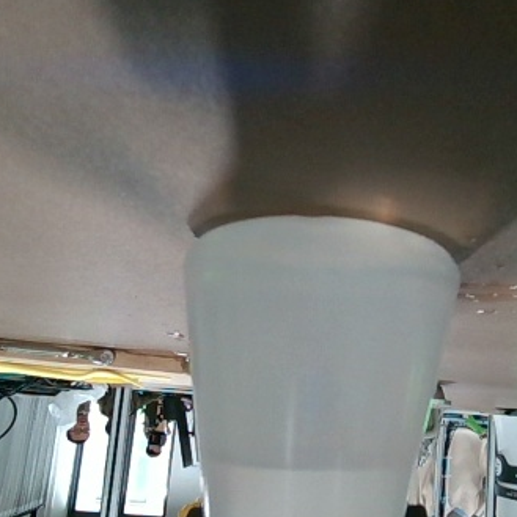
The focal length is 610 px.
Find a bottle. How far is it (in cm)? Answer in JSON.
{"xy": [313, 403], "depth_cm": 11.7}
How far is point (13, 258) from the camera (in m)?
0.200
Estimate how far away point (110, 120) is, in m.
0.095
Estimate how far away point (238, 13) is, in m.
0.067
